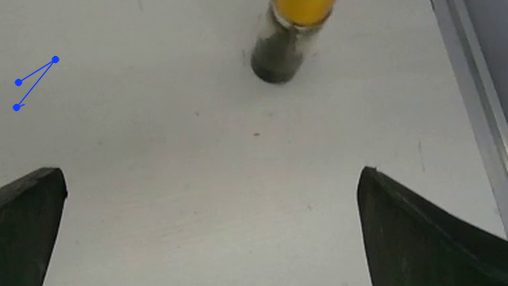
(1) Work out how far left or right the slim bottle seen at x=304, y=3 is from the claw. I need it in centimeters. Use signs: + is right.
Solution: 5.0
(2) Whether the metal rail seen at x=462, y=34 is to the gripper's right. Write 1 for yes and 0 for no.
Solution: 1
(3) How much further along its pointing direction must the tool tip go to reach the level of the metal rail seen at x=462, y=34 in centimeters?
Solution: 30.7
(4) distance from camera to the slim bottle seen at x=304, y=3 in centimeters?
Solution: 32.9
